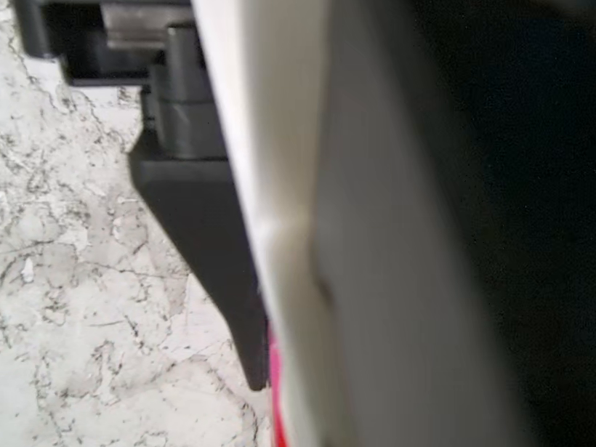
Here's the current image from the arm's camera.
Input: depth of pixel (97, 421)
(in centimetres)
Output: 18.1 cm
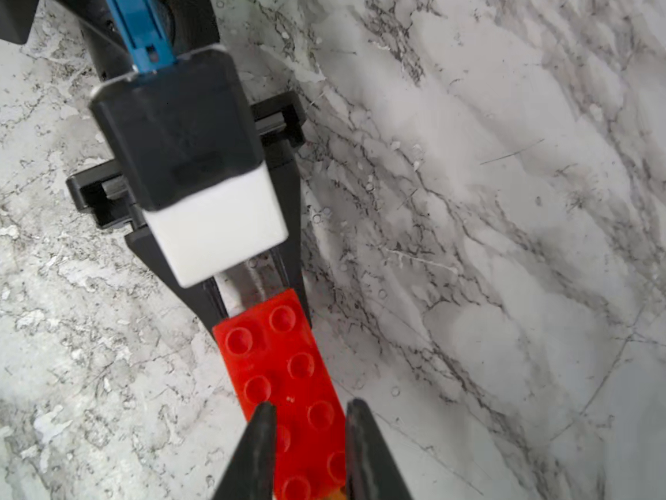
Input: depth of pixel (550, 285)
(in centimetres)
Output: 27.3 cm
